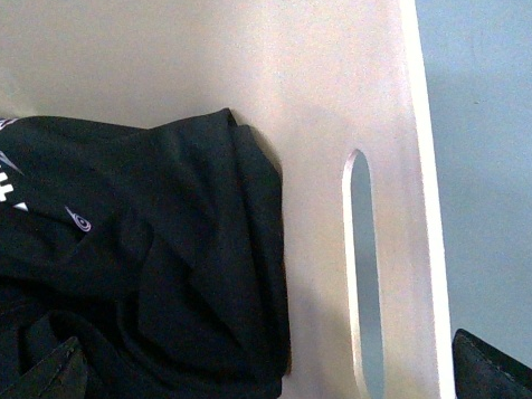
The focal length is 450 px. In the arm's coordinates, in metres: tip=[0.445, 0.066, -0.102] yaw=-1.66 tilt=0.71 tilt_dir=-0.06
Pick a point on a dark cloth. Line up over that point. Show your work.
Dark cloth: pixel (21, 235)
Going straight down, the gripper lands at: (240, 337)
Gap right in the picture ≈ -0.131 m
Gap up in the picture ≈ 0.058 m
Picture right, in the arm's axes = (cos(yaw), sin(yaw)) = (cos(-1.66), sin(-1.66)) = (-0.089, -0.996)
Picture up, in the arm's axes = (-sin(yaw), cos(yaw)) = (0.996, -0.089)
Move = gap right × picture right + gap up × picture up = -0.131 × (-0.089, -0.996) + 0.058 × (0.996, -0.089) = (0.069, 0.125) m
Target = tip + move = (0.445, 0.066) + (0.069, 0.125) = (0.514, 0.191) m
Length of the move = √(0.069² + 0.125²) = 0.143 m
Lined up already (within 0.02 m)? 0.143 ≥ 0.02, so no
